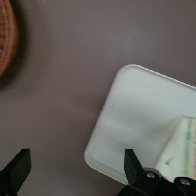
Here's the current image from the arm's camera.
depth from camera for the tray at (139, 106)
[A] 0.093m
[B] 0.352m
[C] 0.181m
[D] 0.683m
B

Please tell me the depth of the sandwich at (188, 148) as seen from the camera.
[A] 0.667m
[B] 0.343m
B

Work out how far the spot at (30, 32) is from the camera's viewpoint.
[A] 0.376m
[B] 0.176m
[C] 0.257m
A

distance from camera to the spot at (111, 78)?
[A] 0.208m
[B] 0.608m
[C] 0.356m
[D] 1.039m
C

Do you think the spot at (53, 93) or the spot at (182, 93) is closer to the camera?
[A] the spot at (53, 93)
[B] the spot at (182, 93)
B

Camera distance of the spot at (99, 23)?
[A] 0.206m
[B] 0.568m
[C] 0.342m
C

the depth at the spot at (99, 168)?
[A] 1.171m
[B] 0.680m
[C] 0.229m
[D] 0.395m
D

